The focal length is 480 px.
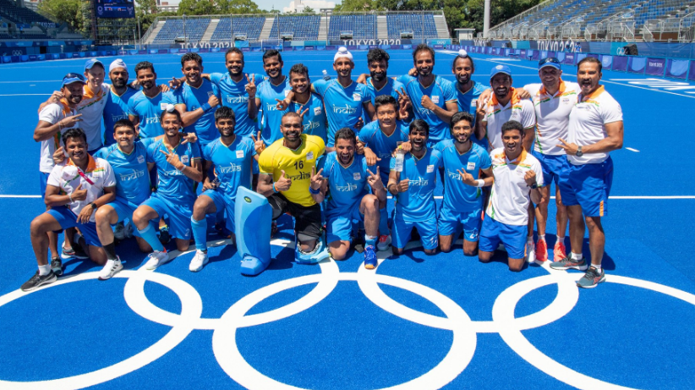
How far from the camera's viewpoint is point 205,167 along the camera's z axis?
6.15 metres

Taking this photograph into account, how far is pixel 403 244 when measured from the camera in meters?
5.92

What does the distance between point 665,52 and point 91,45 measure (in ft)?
194

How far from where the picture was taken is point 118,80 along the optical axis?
270 inches

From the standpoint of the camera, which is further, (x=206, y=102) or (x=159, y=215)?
(x=206, y=102)

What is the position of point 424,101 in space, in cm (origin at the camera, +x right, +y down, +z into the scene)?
(96, -118, 599)

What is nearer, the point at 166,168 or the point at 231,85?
the point at 166,168

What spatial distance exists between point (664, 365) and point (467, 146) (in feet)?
9.35

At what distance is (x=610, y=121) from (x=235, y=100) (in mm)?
4876

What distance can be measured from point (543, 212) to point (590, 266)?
2.75ft

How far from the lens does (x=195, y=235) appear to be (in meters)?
5.66

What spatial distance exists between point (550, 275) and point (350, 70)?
3.50 metres

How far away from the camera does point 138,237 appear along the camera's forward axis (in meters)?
6.01

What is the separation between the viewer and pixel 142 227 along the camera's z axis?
5.55 m

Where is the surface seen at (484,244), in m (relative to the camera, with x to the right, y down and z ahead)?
(1.61, 0.58, 5.60)

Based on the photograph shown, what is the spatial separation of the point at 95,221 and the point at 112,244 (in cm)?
33

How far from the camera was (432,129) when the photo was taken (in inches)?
251

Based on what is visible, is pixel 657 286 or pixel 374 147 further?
pixel 374 147

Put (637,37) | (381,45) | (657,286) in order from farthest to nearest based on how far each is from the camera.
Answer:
(381,45) → (637,37) → (657,286)

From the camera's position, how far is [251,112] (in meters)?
6.98

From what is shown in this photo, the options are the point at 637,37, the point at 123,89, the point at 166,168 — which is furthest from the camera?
the point at 637,37

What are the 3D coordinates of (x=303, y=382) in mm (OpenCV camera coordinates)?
(-344, 1457, 3697)

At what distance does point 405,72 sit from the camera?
27203 mm
